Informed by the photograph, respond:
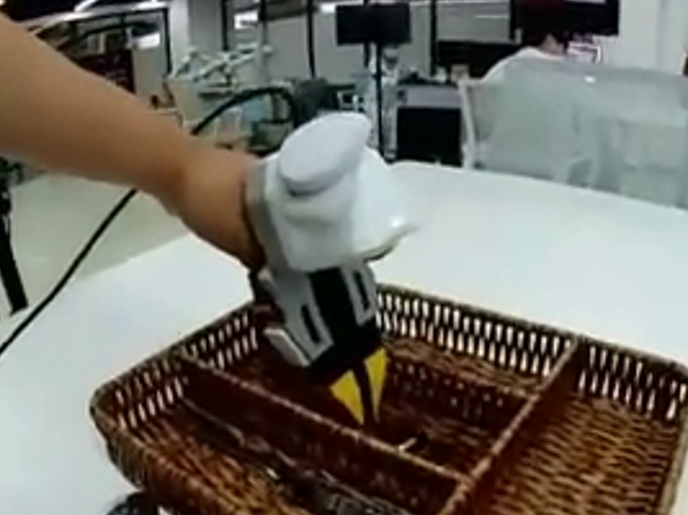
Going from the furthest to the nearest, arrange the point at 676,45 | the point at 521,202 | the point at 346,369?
the point at 676,45 > the point at 521,202 > the point at 346,369

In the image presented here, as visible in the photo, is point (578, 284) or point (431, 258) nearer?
point (578, 284)

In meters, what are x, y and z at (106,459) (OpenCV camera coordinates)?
(-0.184, 0.143, 0.364)

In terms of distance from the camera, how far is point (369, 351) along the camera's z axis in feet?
1.163

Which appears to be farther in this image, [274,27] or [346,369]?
[274,27]

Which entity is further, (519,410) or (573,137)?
(573,137)

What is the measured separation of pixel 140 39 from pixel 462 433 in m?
6.835

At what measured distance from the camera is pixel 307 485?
31.6cm

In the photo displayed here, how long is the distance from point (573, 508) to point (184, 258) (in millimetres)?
626

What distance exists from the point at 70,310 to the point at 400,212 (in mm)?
532

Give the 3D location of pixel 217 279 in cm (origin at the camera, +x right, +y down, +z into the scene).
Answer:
(-15.9, 2.4, 67.6)

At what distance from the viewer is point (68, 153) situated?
26.6cm

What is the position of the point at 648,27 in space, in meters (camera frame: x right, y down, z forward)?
(2.452, -2.117, 3.842)

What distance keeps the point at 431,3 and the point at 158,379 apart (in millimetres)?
5538

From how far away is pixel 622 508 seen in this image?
0.877 ft

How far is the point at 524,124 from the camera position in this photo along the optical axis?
116.1 cm

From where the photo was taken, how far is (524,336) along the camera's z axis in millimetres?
397

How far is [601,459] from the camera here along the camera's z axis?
0.308m

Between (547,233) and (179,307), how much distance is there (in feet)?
1.704

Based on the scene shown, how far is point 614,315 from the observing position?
1.678ft

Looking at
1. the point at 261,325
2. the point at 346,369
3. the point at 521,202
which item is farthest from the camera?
the point at 521,202

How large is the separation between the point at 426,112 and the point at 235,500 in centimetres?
401.2

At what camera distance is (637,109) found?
996 millimetres
